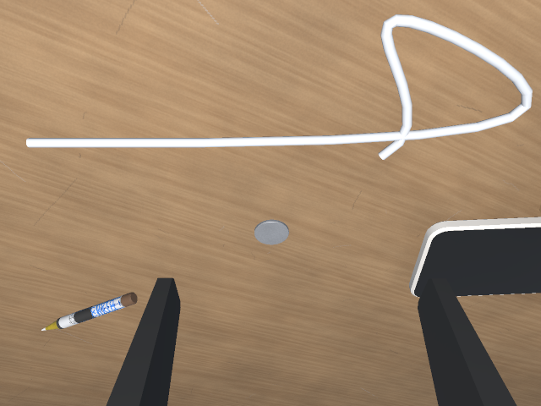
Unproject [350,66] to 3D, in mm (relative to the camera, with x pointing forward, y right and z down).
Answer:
(191, 36, -62)

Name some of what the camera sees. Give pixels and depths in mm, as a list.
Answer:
- pen [94, 311]: 315 mm
- phone [482, 256]: 277 mm
- coin [271, 232]: 265 mm

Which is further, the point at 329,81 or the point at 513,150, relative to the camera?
the point at 513,150

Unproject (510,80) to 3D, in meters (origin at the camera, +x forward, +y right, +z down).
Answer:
(0.197, 0.113, -0.058)

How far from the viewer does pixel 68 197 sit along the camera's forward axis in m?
0.244

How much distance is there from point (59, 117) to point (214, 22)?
9.2 cm

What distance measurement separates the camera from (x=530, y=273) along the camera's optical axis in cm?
29.1

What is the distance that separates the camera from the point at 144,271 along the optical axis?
0.294 metres

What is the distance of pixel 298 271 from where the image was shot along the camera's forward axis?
29.8 centimetres

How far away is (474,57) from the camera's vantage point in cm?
18.9

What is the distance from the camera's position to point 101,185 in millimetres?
238

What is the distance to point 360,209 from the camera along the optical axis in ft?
0.838

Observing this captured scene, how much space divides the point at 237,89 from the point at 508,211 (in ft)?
0.603

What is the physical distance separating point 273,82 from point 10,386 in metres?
0.421

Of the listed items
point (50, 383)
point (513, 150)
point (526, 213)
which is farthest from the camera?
point (50, 383)

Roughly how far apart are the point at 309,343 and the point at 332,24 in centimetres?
28.0

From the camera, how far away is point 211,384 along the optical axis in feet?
1.405

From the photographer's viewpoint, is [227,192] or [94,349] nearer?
[227,192]
